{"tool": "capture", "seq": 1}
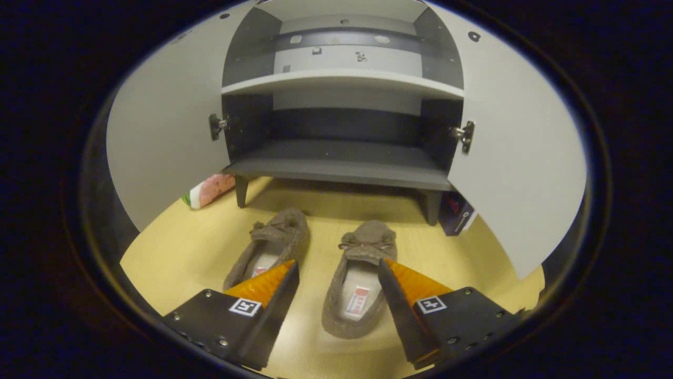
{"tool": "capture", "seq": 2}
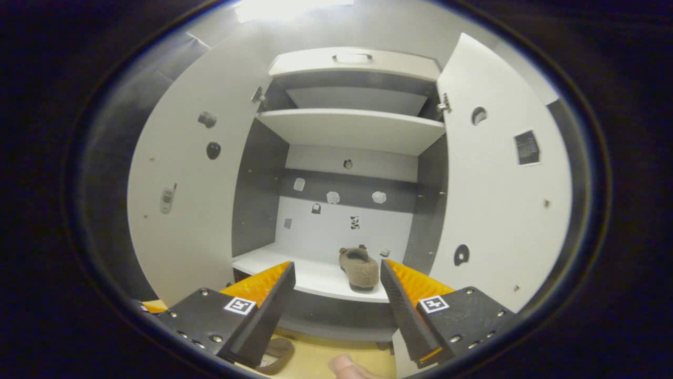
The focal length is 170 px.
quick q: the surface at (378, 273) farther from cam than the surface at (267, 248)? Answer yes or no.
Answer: no
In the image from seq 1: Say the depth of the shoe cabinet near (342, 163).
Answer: 0.327 m from the camera.
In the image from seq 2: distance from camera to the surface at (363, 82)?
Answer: It's roughly 0.391 m from the lens.
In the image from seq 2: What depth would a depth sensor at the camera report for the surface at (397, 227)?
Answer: Estimated at 0.553 m.
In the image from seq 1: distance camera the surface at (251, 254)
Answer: The depth is 0.207 m.
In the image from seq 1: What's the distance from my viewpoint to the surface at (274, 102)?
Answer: Roughly 0.463 m.
